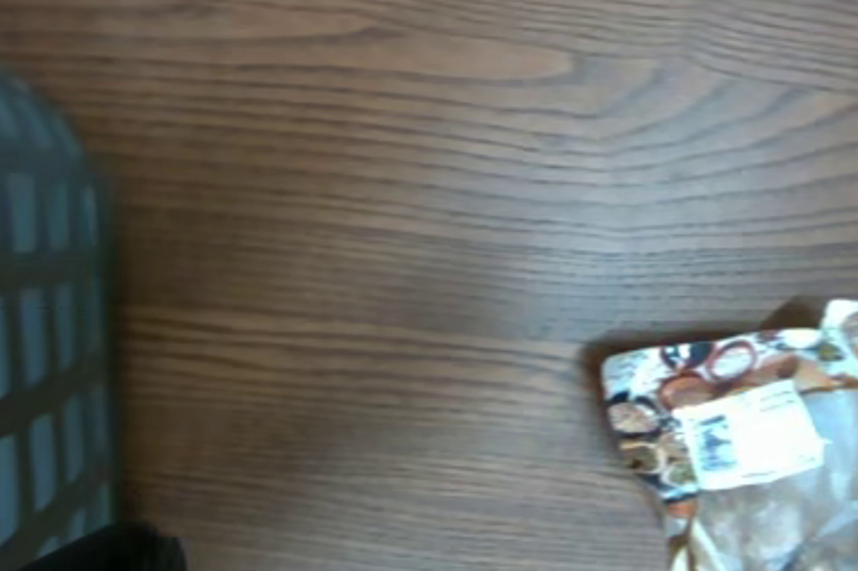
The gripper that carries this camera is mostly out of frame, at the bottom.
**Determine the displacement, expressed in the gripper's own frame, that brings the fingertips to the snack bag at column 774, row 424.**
Right 98 millimeters, down 103 millimeters and forward 169 millimeters.

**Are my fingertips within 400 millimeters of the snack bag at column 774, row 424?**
Yes.

